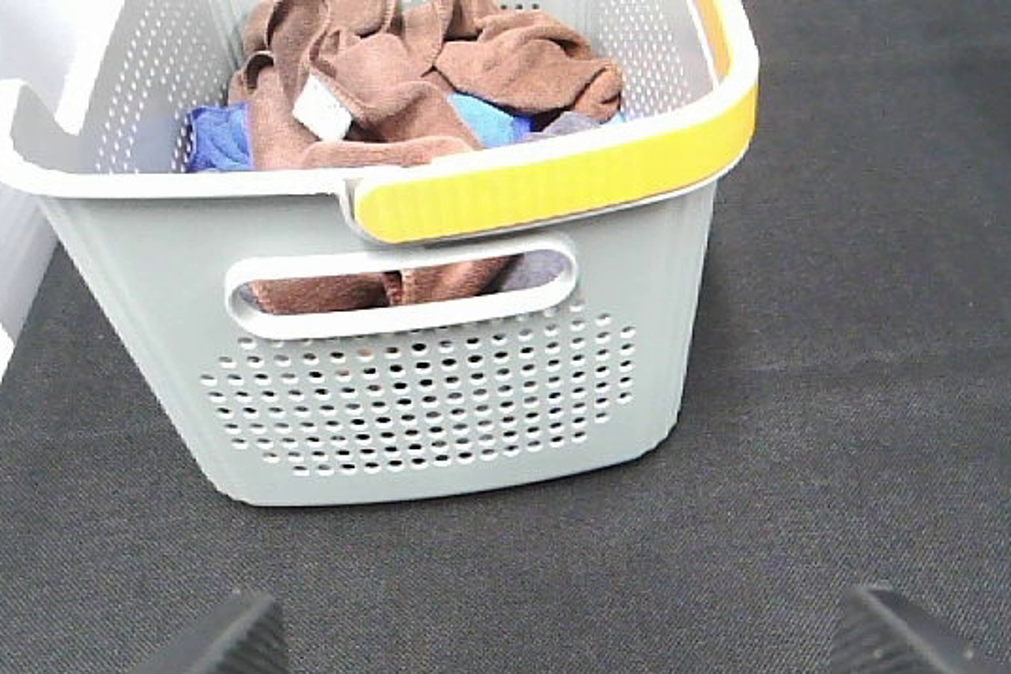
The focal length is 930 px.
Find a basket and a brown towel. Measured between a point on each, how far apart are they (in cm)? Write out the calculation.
Basket: at (553, 378), depth ≈ 38.5 cm
Brown towel: at (391, 57), depth ≈ 52.1 cm
Gap in the image plane ≈ 20.5 cm
Depth gap = 52.1 - 38.5 = 13.6 cm
Distance = sqrt(gap in the image plane^2 + depth gap^2) = sqrt(20.5^2 + 13.6^2) = 24.6 cm
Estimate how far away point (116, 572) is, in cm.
42.0
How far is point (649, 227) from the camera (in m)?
0.331
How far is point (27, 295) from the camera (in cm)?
62.2
